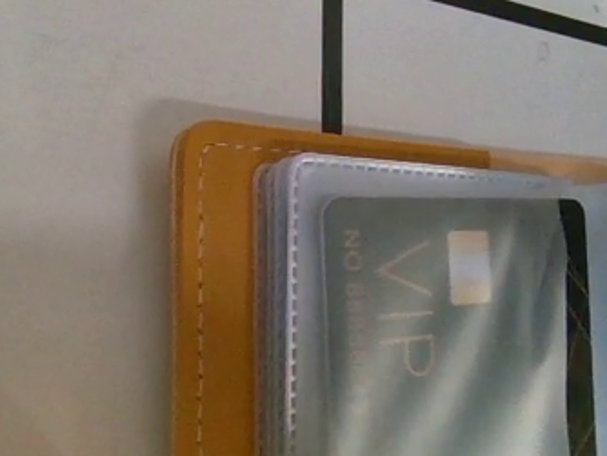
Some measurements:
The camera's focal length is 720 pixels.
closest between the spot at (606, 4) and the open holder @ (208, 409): the open holder @ (208, 409)
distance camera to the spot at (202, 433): 9 cm
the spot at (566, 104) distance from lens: 14 cm
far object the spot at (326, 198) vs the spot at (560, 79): the spot at (560, 79)
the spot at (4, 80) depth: 9 cm
